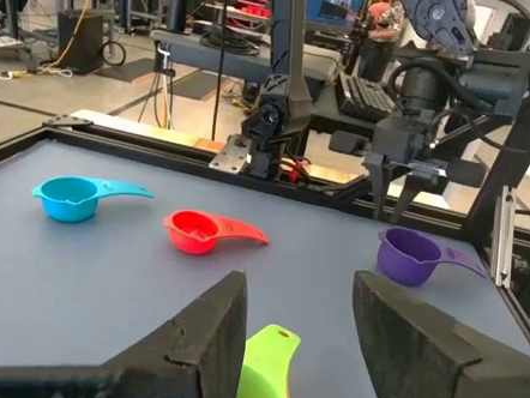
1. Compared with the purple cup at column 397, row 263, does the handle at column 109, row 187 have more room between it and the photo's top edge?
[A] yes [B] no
[B] no
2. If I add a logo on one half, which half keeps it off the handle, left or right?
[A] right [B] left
[A] right
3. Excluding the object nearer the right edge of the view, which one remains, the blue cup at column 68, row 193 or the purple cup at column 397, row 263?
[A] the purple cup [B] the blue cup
[B] the blue cup
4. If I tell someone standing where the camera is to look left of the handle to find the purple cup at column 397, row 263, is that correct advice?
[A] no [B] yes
[A] no
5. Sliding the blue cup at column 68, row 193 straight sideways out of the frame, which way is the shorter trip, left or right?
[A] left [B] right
[A] left
